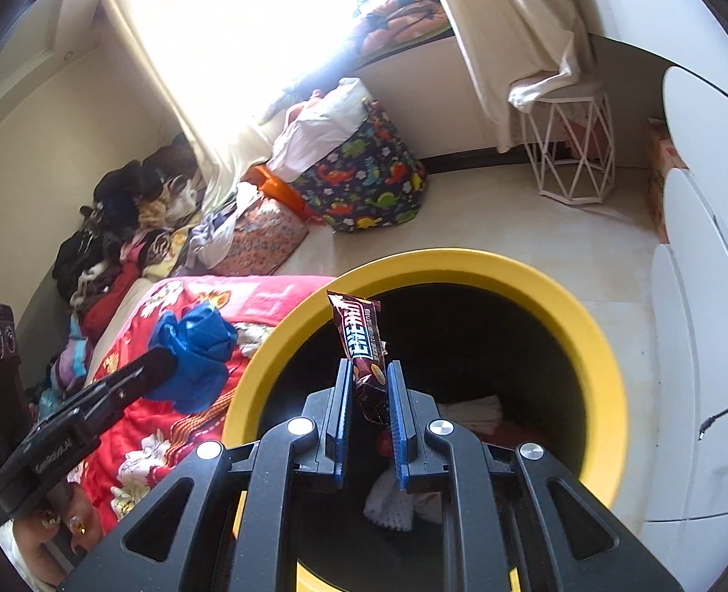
How far back from the lens is the surface at x=317, y=273? Give it in centimetres. A rough figure will do. Don't use digits. one hundred thirty-one centimetres
What's the camera depth reading for the surface at x=383, y=81? Give it in centimetres. A rough figure will do. Don't use digits. one hundred six centimetres
distance the surface at x=256, y=61 and the surface at x=474, y=178
Give it in centimetres. A rough figure will do. Don't use digits. one hundred fifty-two centimetres
Depth of the surface at x=423, y=417 from the viewer? Give it in centimetres. A rough figure will do. Don't use digits. nine centimetres
What's the distance from my viewpoint to the surface at x=154, y=103? Give it in centimetres. A rough figure will do. Don't use digits. one hundred fifty centimetres
how far away is the surface at x=256, y=61 from the camera in this shot
Give it in centimetres. A rough figure will do. Don't use digits. one hundred thirty-three centimetres
What distance separates the surface at x=437, y=214 from the camera? Give it in centimetres. A rough figure will do. Don't use digits. one hundred seventeen centimetres
